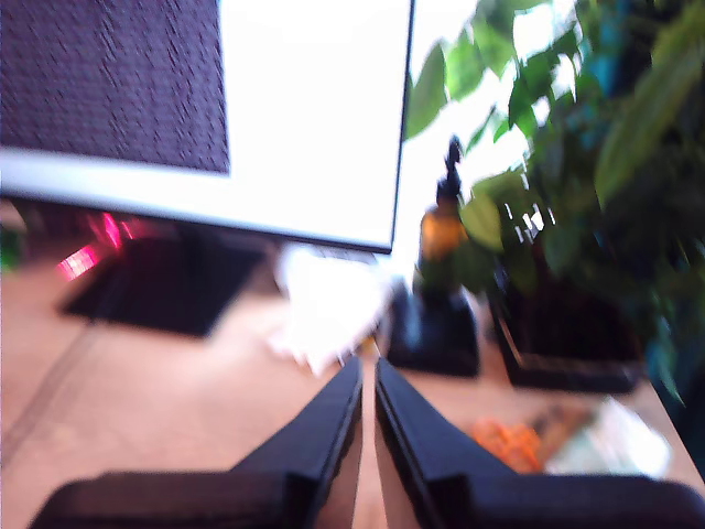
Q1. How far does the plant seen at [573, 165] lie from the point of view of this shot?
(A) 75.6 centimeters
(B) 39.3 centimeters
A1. B

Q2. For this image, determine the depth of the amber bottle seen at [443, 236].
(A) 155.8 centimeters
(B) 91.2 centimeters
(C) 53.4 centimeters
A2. C

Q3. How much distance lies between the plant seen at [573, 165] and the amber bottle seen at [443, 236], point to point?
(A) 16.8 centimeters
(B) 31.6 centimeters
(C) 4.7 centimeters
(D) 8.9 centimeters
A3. A

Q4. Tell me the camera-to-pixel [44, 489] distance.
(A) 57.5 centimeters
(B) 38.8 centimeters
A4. B

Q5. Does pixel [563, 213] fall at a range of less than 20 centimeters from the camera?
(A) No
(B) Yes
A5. A

